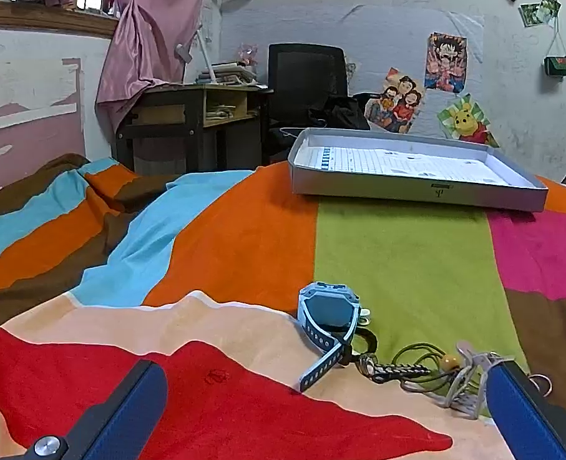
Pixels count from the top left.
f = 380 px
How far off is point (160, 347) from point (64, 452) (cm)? Best guess: 23.2 cm.
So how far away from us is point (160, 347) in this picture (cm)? I'd say 28.6 cm.
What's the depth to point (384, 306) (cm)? The depth is 37.3 cm.
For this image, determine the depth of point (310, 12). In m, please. 2.181 m.
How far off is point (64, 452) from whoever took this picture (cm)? About 6.4 cm.
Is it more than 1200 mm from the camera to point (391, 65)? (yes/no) Yes.
